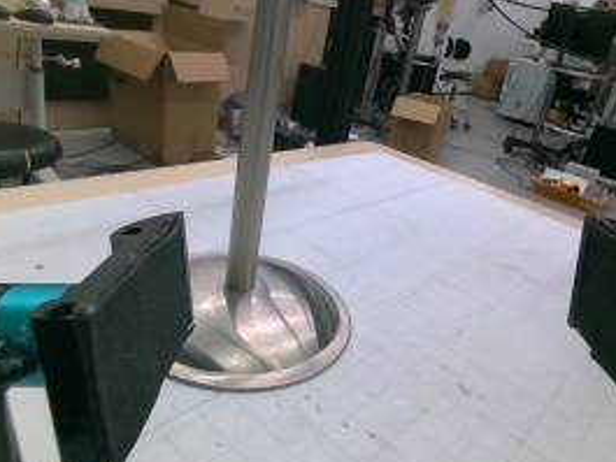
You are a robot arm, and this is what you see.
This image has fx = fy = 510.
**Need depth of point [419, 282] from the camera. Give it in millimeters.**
406 millimeters

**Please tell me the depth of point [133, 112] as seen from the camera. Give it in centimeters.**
238.2 centimeters

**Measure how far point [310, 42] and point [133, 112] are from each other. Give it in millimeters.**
1478 millimeters

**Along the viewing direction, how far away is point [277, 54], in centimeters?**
25.8 centimeters

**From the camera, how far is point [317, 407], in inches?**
10.5 inches

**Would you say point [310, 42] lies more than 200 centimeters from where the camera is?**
yes

